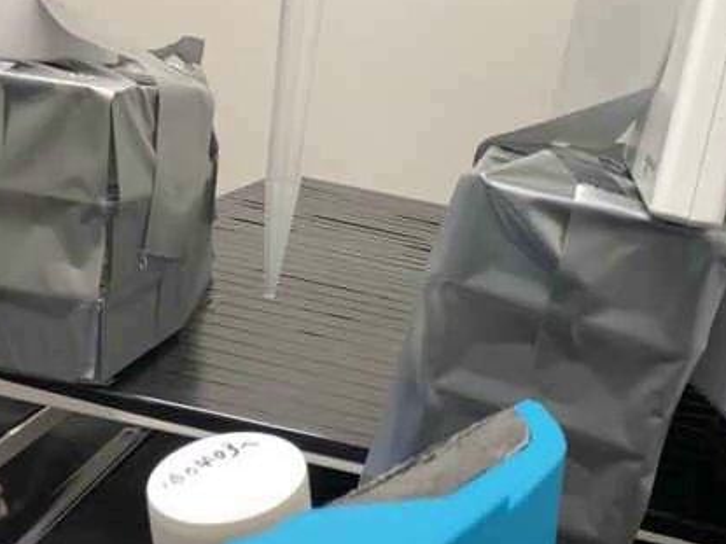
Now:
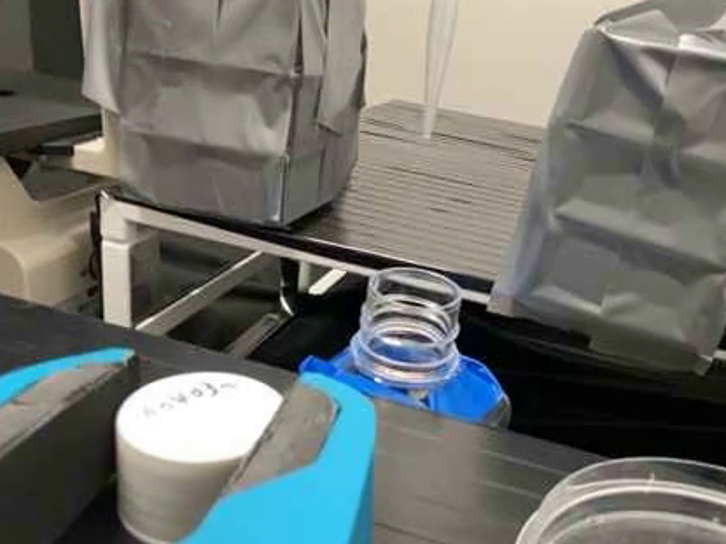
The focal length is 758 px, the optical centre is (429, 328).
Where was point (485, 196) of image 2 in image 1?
[369, 308]
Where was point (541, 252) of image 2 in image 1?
[420, 431]
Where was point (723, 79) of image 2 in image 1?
[629, 240]
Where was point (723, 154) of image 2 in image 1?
[632, 326]
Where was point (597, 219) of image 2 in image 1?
[486, 394]
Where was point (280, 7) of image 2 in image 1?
[84, 123]
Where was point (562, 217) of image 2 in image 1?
[443, 391]
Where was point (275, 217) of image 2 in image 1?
[88, 374]
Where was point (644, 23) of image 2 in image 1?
[533, 166]
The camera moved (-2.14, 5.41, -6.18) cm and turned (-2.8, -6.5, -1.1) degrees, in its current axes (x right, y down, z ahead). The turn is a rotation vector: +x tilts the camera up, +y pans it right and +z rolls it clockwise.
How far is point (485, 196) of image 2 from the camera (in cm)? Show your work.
In image 1: (369, 308)
Lens distortion: small
With the camera's turn undone = (369, 308) rotated by (2.8, 6.5, 1.1) degrees = (456, 271)
Shift in y = 271 − 196 = 75 px
Pixels from centre = 271 − 328 = -57 px
Depth = (focal length × move down − pixels from centre × move ahead) / shift = (758 × 5.41 − (-57) × (-6.18)) / 75 = (4100.78 − 352.26) / 75 = 3748.52 / 75 = 50.0 cm
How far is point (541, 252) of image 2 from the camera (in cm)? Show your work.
In image 1: (420, 431)
Lens distortion: small
With the camera's turn undone = (420, 431) rotated by (2.8, 6.5, 1.1) degrees = (504, 395)
Shift in y = 395 − 252 = 143 px
Pixels from centre = 395 − 328 = 67 px
Depth = (focal length × move down − pixels from centre × move ahead) / shift = (758 × 5.41 − 67 × (-6.18)) / 143 = (4100.78 − (-414.06)) / 143 = 4514.84 / 143 = 31.6 cm
